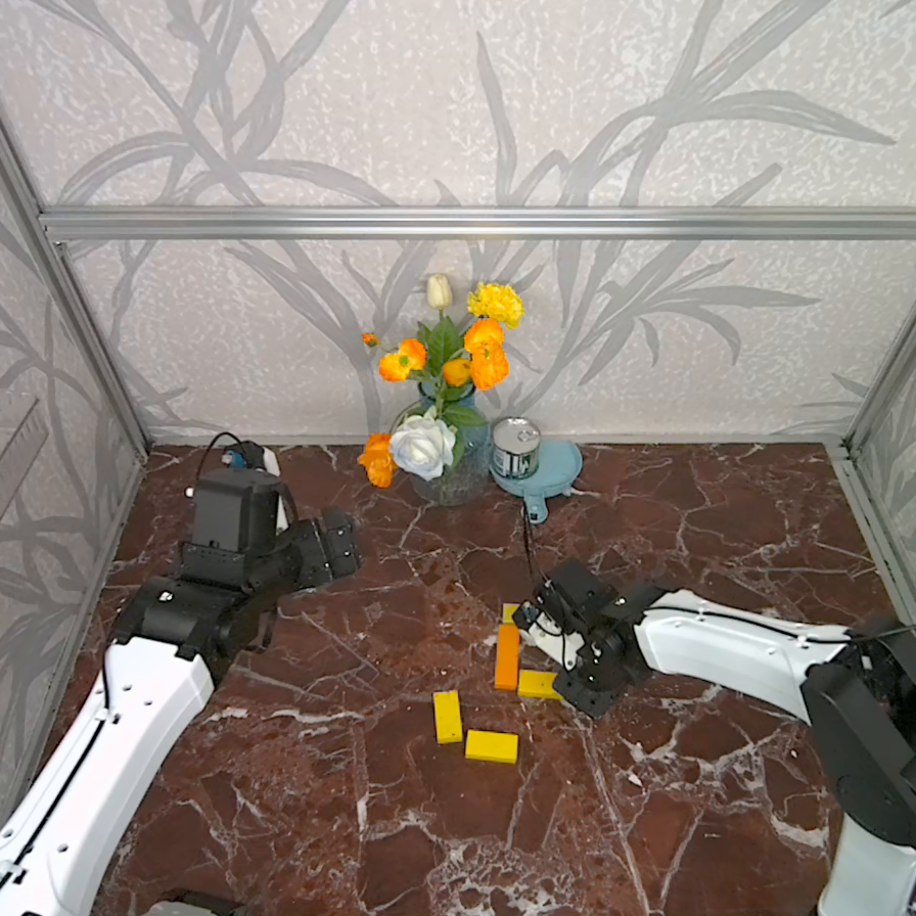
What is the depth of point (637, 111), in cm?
88.4
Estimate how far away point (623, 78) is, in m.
0.85
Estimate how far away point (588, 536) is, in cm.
111.5
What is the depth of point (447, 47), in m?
0.83
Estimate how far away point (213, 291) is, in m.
1.06
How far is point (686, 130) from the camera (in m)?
0.90
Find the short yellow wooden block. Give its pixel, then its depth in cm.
(482, 744), 90.3 cm
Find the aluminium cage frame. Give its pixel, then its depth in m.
(70, 225), 0.951 m
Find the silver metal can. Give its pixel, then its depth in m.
(515, 437), 1.163 m
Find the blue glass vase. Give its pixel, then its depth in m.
(445, 404), 1.016 m
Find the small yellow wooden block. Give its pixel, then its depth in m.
(447, 703), 0.931 m
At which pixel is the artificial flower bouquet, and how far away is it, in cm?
(464, 348), 78.6 cm
